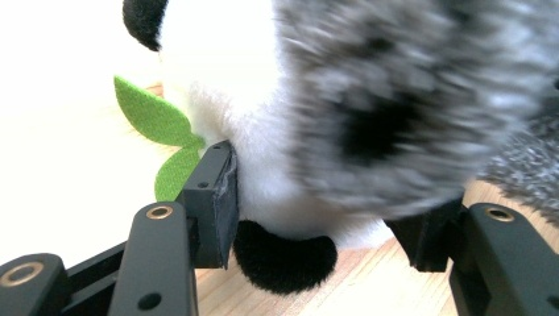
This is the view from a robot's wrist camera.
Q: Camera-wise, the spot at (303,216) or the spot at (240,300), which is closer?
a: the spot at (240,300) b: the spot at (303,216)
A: b
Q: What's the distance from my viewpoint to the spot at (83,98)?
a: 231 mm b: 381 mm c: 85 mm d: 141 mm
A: d
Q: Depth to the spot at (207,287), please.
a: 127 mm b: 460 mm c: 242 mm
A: a
